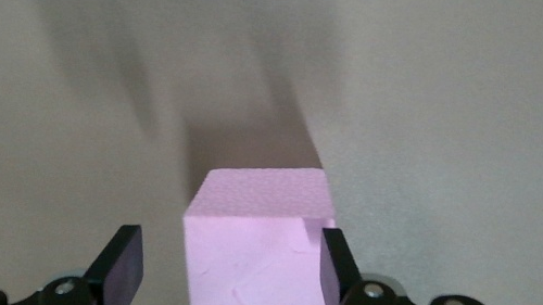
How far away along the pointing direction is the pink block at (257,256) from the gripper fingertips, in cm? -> 0.9
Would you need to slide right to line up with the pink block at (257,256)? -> yes
